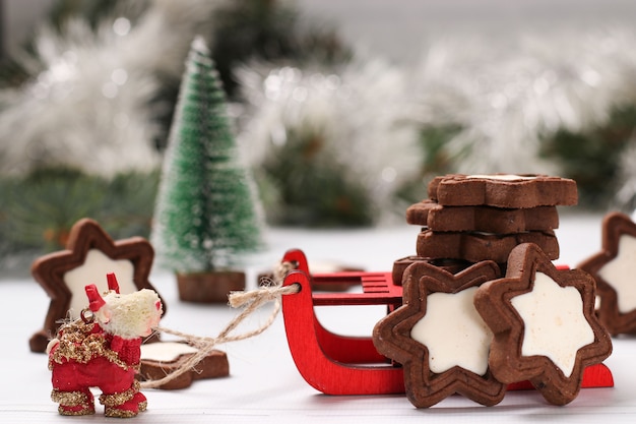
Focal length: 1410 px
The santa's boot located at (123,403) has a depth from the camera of 46 centimeters.
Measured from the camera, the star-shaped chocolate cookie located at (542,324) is 48 centimeters away.
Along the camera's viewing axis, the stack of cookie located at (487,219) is 49 centimeters out.
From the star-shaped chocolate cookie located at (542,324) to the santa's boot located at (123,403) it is 14 centimeters.
